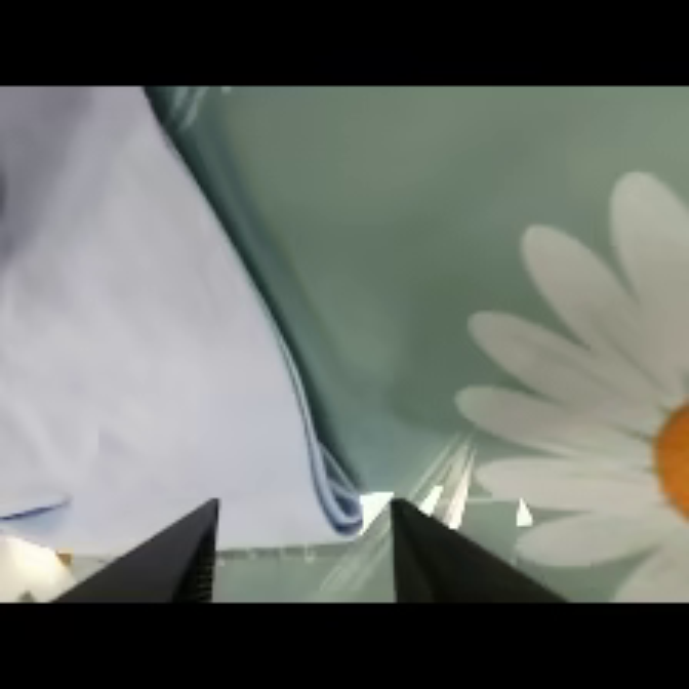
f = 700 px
Which of these two is further from the camera: pixel column 287, row 339, pixel column 629, row 232?
=> Pixel column 287, row 339.
Say whether pixel column 136, row 219 is located less than 10 cm from the camera that shot this.
=> No.
Who's closer to the camera, pixel column 675, row 505 or pixel column 650, row 262?
=> Pixel column 650, row 262.
what is distance between pixel column 629, row 232 and pixel column 349, row 309
Round it.
=> 7 cm.
How much is the distance from pixel column 287, row 339 to pixel column 650, row 262? Round it.
=> 10 cm.
Checking: how far is pixel column 186, row 373 from pixel column 675, row 505? Round it.
=> 14 cm.
Depth of pixel column 186, row 373 from the viewer? Round it.
=> 23 cm.
